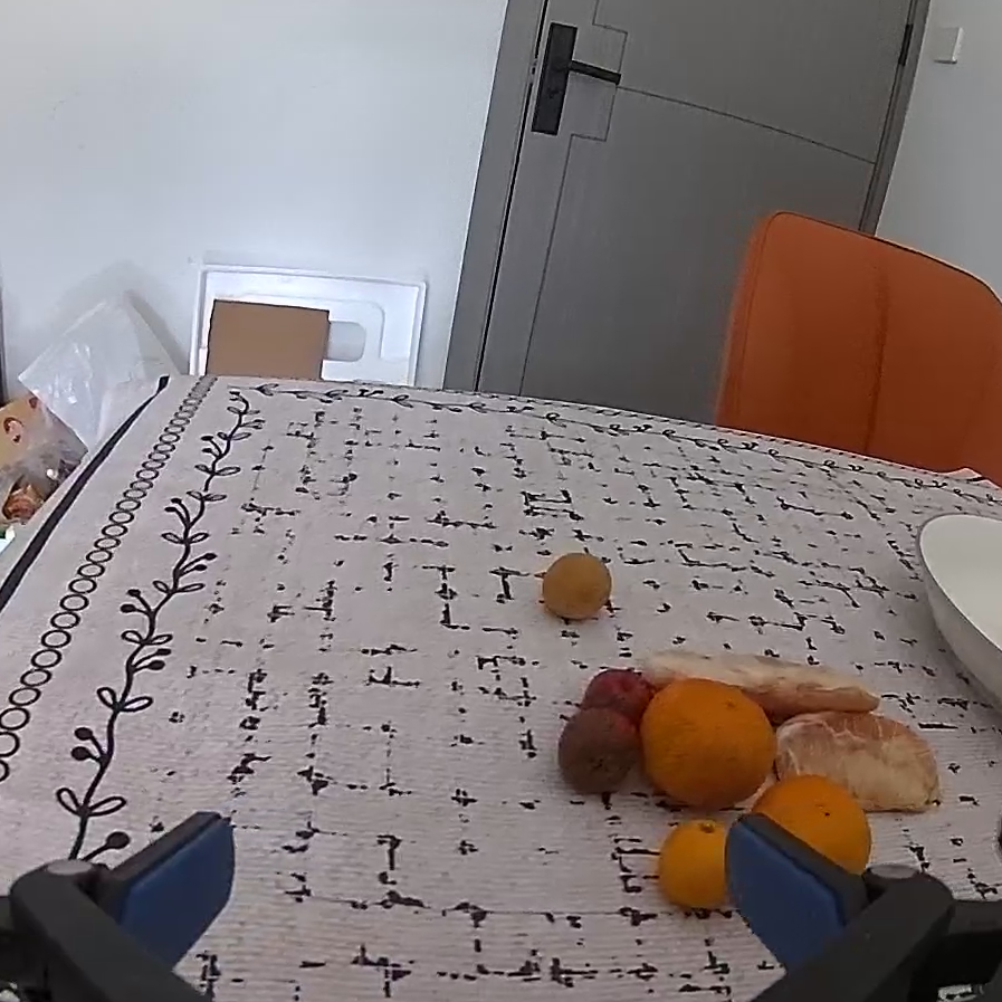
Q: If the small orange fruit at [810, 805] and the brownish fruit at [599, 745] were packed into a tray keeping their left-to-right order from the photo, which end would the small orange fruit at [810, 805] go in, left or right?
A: right
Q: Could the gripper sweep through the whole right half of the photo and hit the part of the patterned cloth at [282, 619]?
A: no
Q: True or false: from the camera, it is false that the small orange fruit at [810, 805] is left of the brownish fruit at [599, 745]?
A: true
